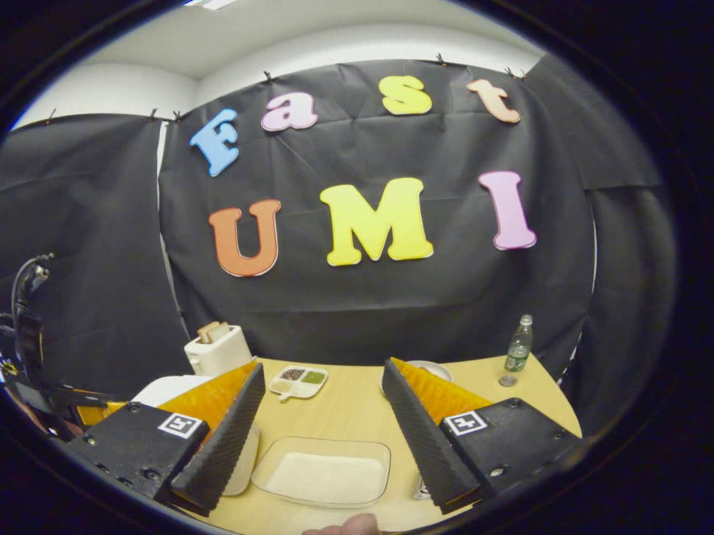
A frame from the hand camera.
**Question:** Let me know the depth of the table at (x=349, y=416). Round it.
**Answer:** Measured from the camera, the table at (x=349, y=416) is 46 centimetres away.

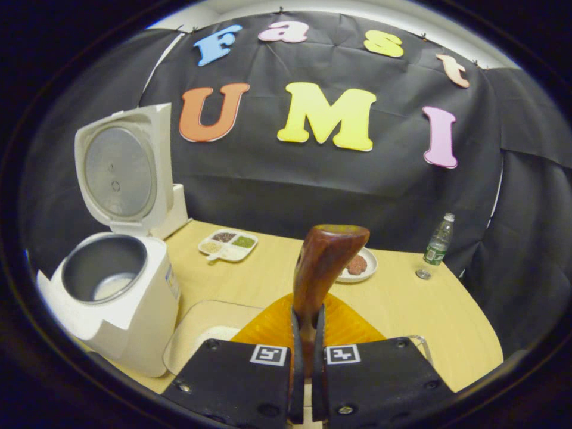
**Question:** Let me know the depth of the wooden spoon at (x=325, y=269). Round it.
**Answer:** Measured from the camera, the wooden spoon at (x=325, y=269) is 9 centimetres away.

